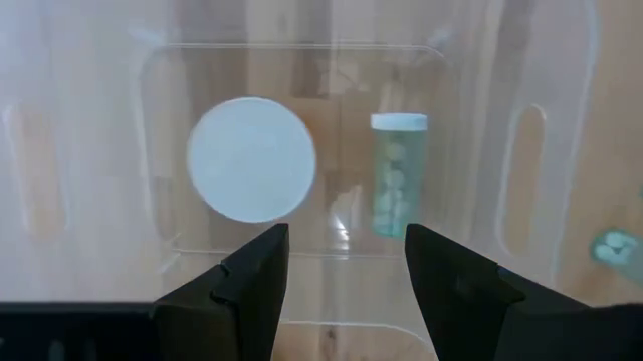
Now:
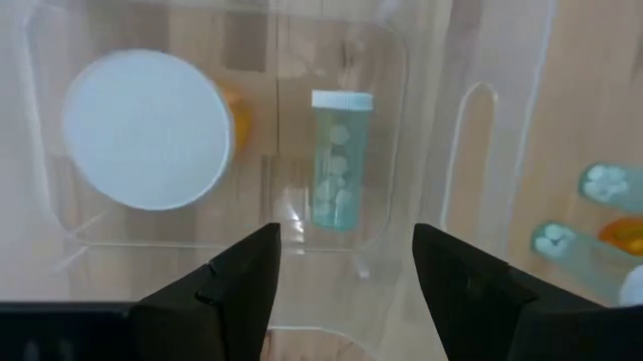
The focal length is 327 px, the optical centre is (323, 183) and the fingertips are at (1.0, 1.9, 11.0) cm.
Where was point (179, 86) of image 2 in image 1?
[274, 123]
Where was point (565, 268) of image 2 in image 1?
[629, 275]
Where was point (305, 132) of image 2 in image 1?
[365, 150]
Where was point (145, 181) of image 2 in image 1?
[247, 198]
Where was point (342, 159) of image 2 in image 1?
[399, 173]
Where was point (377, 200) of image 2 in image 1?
[432, 209]
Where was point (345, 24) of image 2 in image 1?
[399, 53]
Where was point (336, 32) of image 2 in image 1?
[390, 61]
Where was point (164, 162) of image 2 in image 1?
[262, 183]
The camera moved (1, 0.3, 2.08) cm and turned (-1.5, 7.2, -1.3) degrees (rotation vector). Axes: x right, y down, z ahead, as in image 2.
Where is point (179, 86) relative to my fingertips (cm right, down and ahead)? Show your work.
Same point in image 1: (274, 123)
Lens distortion: small
Without the rotation = (274, 123) rotated by (1.5, -7.2, 1.3) degrees = (232, 111)
Shift in x = 232 - 179 = 53 px
Pixels from centre = 232 - 323 = -91 px
Depth = (focal length * move right - pixels from centre * move ahead) / shift = (327 * 1 - (-91) * 2.08) / 53 = (327 - (-189.28)) / 53 = 516.28 / 53 = 9.7 cm
Right of the camera = (x - centre x) * depth / focal length = (179 - 323) * 9.7 / 327 = -4.3 cm
Down from the camera = (y - centre y) * depth / focal length = (86 - 183) * 9.7 / 327 = -2.9 cm
From the fingertips = (right, down, depth) - fingertips = (-4.3, -2.9, 9.7) - (1.0, 1.9, 11.0) = (-5.3, -4.8, -1.3) cm
Between the fingers? no
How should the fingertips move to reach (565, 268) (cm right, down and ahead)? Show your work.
Same point in image 1: (629, 275)
Lens distortion: small
Without the rotation = (629, 275) rotated by (1.5, -7.2, 1.3) degrees = (556, 263)
Shift in x = 556 - 565 = -9 px, too small to triangulate
Depth: about 19.7 cm
Right of the camera: about 14.8 cm
Down from the camera: about 5.2 cm
From the fingertips = (right, down, depth) - fingertips = (14.8, 5.2, 19.7) - (1.0, 1.9, 11.0) = (13.8, 3.3, 8.7) cm
Between the fingers? no
